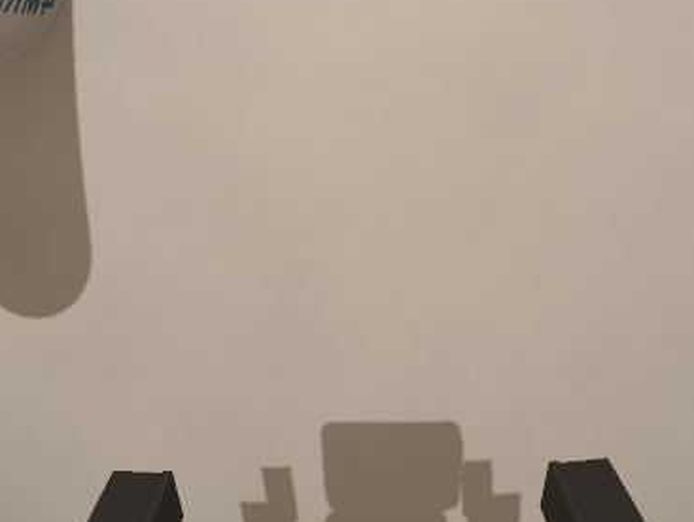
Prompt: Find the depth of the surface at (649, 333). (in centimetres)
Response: 20.7

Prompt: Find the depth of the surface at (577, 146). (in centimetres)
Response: 18.4

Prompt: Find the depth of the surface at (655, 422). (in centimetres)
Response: 22.1

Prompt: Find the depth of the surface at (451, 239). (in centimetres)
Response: 19.5

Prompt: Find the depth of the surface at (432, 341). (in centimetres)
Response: 20.8

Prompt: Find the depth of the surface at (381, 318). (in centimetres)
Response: 20.5

